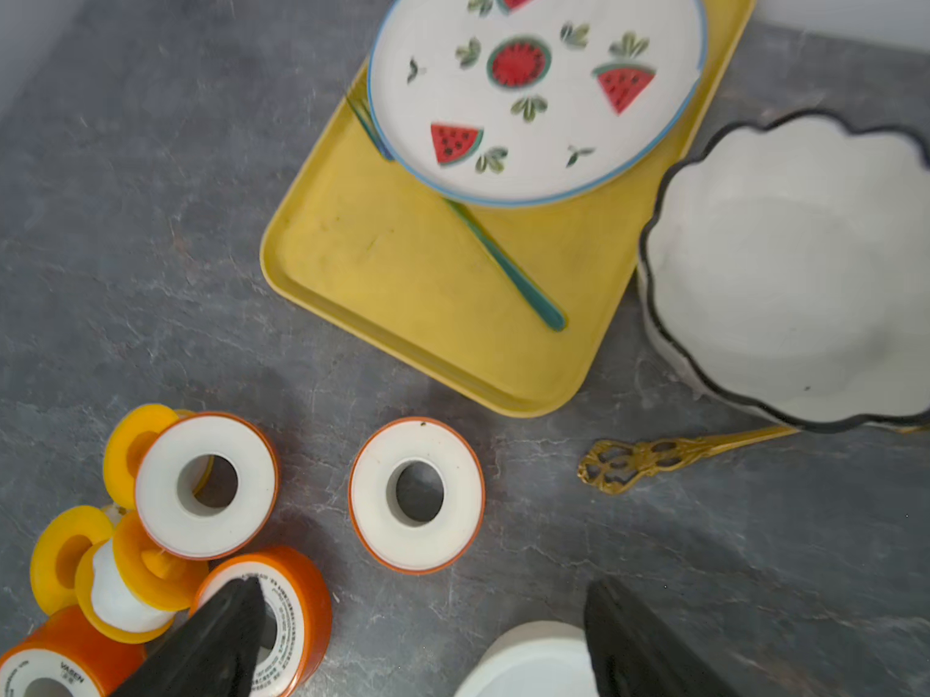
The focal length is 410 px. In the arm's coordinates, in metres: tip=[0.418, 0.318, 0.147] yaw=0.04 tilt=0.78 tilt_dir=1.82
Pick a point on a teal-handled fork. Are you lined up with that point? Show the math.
Teal-handled fork: pixel (551, 314)
Spot straight below the gripper: (470, 546)
Gap right in the image ≈ 0.048 m
Gap up in the image ≈ 0.116 m
Image right, in the arm's axes = (cos(yaw), sin(yaw)) = (cos(0.04), sin(0.04)) = (0.999, 0.040)
Image up, in the arm's axes = (-sin(yaw), cos(yaw)) = (-0.040, 0.999)
Move = gap right × image right + gap up × image up = 0.048 × (0.999, 0.040) + 0.116 × (-0.040, 0.999) = (0.043, 0.118) m
Target = tip + move = (0.418, 0.318) + (0.043, 0.118) = (0.461, 0.436) m
Length of the move = √(0.043² + 0.118²) = 0.126 m
Lined up (within 0.02 m)? 0.126 ≥ 0.02, so no
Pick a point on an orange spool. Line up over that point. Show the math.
Orange spool: pixel (54, 677)
Spot straight below the gripper: (470, 546)
Gap right in the image ≈ -0.212 m
Gap up in the image ≈ -0.064 m
Image right, in the arm's axes = (cos(yaw), sin(yaw)) = (cos(0.04), sin(0.04)) = (0.999, 0.040)
Image up, in the arm's axes = (-sin(yaw), cos(yaw)) = (-0.040, 0.999)
Move = gap right × image right + gap up × image up = -0.212 × (0.999, 0.040) + (-0.064) × (-0.040, 0.999) = (-0.209, -0.072) m
Target = tip + move = (0.418, 0.318) + (-0.209, -0.072) = (0.209, 0.246) m
Length of the move = √((-0.209)² + (-0.072)²) = 0.221 m
Lined up already (within 0.02 m)? 0.221 ≥ 0.02, so no
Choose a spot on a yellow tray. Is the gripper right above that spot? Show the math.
Yellow tray: pixel (371, 255)
Spot straight below the gripper: (470, 546)
Gap right in the image ≈ -0.063 m
Gap up in the image ≈ 0.164 m
Image right, in the arm's axes = (cos(yaw), sin(yaw)) = (cos(0.04), sin(0.04)) = (0.999, 0.040)
Image up, in the arm's axes = (-sin(yaw), cos(yaw)) = (-0.040, 0.999)
Move = gap right × image right + gap up × image up = -0.063 × (0.999, 0.040) + 0.164 × (-0.040, 0.999) = (-0.069, 0.161) m
Target = tip + move = (0.418, 0.318) + (-0.069, 0.161) = (0.349, 0.479) m
Length of the move = √((-0.069)² + 0.161²) = 0.175 m
Lined up (within 0.02 m)? 0.175 ≥ 0.02, so no
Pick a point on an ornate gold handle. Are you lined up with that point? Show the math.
Ornate gold handle: pixel (615, 464)
Spot straight below the gripper: (470, 546)
Gap right in the image ≈ 0.076 m
Gap up in the image ≈ 0.038 m
Image right, in the arm's axes = (cos(yaw), sin(yaw)) = (cos(0.04), sin(0.04)) = (0.999, 0.040)
Image up, in the arm's axes = (-sin(yaw), cos(yaw)) = (-0.040, 0.999)
Move = gap right × image right + gap up × image up = 0.076 × (0.999, 0.040) + 0.038 × (-0.040, 0.999) = (0.074, 0.041) m
Target = tip + move = (0.418, 0.318) + (0.074, 0.041) = (0.492, 0.359) m
Length of the move = √(0.074² + 0.041²) = 0.085 m
Lined up (within 0.02 m)? 0.085 ≥ 0.02, so no
